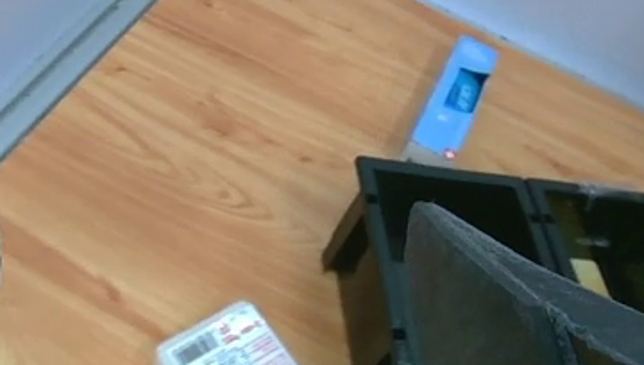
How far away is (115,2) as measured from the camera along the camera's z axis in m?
0.64

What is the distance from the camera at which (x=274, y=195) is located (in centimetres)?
55.8

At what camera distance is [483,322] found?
0.12m

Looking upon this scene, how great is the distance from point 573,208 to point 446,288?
0.45 meters

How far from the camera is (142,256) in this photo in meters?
0.49

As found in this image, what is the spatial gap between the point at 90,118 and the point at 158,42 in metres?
0.10

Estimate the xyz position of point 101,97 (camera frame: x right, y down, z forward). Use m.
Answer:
(-0.166, -0.063, 0.560)

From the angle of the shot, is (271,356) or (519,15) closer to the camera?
(271,356)

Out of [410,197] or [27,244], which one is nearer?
[27,244]

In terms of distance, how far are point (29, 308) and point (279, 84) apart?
282 millimetres

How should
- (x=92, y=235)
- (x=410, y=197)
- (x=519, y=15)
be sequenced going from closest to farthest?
(x=92, y=235) → (x=410, y=197) → (x=519, y=15)

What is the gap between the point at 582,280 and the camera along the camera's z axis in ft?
1.97

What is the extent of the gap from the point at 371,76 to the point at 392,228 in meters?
0.21

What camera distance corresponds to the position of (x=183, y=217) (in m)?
0.52

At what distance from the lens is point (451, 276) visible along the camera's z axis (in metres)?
0.13

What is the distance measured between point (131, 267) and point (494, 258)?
394 mm

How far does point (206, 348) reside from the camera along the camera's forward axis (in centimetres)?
43.6

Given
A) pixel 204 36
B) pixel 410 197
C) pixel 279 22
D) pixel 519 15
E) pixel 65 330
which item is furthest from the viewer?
pixel 519 15

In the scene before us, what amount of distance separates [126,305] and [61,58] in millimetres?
222

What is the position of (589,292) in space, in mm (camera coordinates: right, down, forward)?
(35, 14, 109)

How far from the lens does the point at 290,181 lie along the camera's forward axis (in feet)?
1.88

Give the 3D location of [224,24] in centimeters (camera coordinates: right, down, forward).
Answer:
(-8.5, -13.7, 65.8)

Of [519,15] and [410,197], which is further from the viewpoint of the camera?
[519,15]
